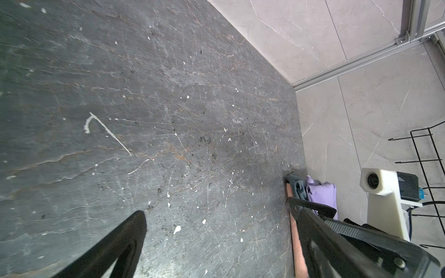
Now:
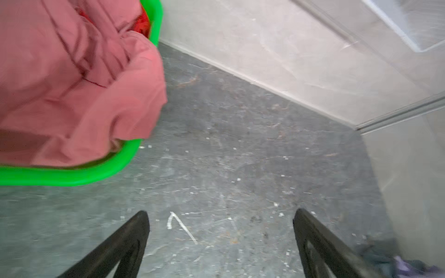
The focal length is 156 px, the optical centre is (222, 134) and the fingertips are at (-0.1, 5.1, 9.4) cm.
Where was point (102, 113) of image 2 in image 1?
out of view
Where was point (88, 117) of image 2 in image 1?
out of view
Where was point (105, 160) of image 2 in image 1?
out of view
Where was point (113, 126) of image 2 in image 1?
out of view
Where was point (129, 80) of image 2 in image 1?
out of view
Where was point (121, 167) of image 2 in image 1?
out of view
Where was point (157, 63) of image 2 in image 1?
out of view
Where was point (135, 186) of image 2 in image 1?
[14, 62]
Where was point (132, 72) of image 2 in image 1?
out of view
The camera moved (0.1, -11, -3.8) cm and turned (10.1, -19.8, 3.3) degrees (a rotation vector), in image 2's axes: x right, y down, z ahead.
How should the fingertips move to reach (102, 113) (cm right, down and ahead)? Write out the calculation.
Match in image 1: out of view, so can't triangulate
Depth ~ 19.7 cm
Right of the camera ~ -15.3 cm
Down from the camera ~ -2.5 cm
From the fingertips = (right, down, depth) - fingertips = (-15.3, -2.5, 19.7) - (-0.1, 5.1, 9.4) = (-15.2, -7.6, 10.3) cm
Would closing now pinch that exact spot? no
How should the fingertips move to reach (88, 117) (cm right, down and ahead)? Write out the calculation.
Match in image 1: out of view, so can't triangulate
Depth ~ 19.4 cm
Right of the camera ~ -16.7 cm
Down from the camera ~ -1.9 cm
From the fingertips = (right, down, depth) - fingertips = (-16.7, -1.9, 19.4) - (-0.1, 5.1, 9.4) = (-16.6, -7.0, 10.0) cm
Would closing now pinch that exact spot? no
